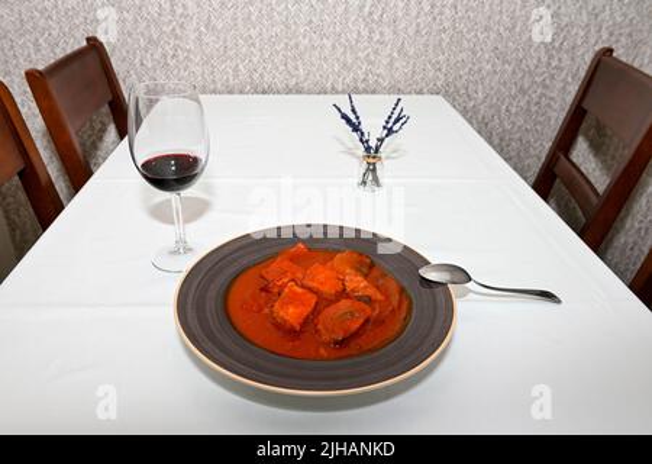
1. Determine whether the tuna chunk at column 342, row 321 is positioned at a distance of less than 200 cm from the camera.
Yes
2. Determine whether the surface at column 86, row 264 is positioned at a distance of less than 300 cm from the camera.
Yes
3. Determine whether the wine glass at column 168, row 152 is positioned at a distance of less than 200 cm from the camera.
Yes
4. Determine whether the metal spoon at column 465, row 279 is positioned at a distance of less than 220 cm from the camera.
Yes
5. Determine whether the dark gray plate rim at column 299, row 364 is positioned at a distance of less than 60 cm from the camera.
No
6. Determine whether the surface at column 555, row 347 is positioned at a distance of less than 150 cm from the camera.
Yes
